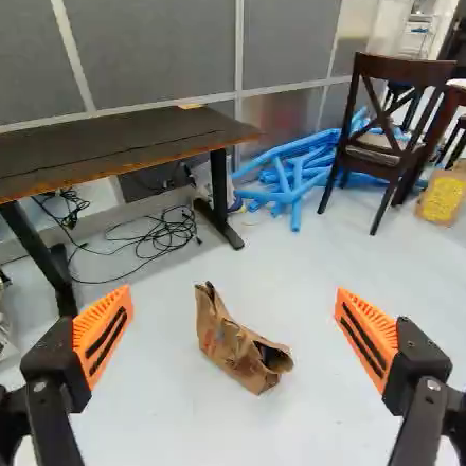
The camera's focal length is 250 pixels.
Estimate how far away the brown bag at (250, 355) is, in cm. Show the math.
True span ≈ 37.6 cm
Edges: (196, 310), (280, 380)
Span in pixels = sqrt((280 - 196)^2 + (380 - 310)^2) = 109 px
Depth = focal length * true span / span in pixels = 250 * 37.6 / 109 = 86.2 cm
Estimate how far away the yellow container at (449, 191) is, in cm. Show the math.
True span ≈ 24.0 cm
Edges: (429, 180), (465, 200)
Span in pixels = sqrt((465 - 429)^2 + (200 - 180)^2) = 41 px
Depth = focal length * true span / span in pixels = 250 * 24.0 / 41 = 146.3 cm
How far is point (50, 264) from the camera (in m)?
1.067
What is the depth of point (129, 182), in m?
1.524
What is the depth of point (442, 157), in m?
2.244
